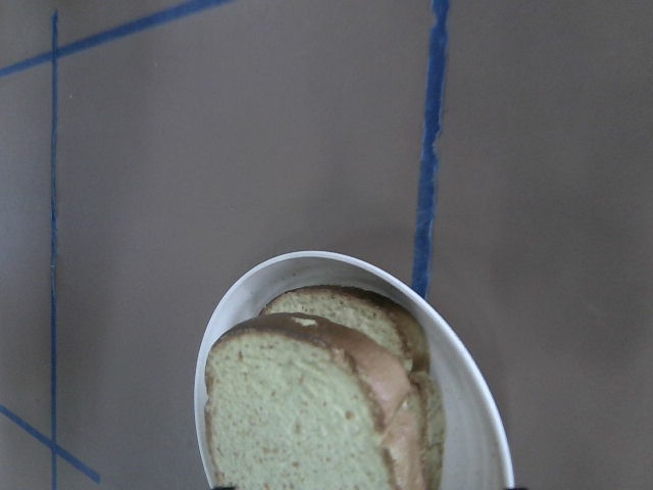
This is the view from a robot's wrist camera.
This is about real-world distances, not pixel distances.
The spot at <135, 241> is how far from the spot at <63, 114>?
170 millimeters
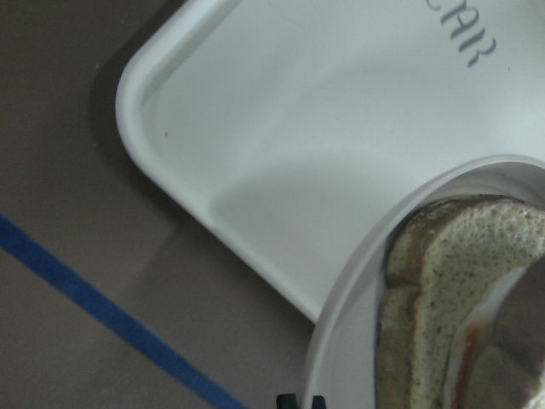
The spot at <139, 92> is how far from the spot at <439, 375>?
178 millimeters
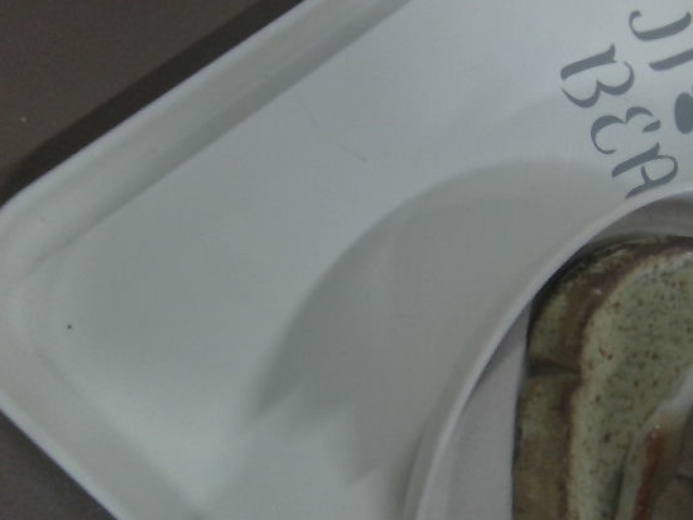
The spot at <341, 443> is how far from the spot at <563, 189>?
110 millimeters
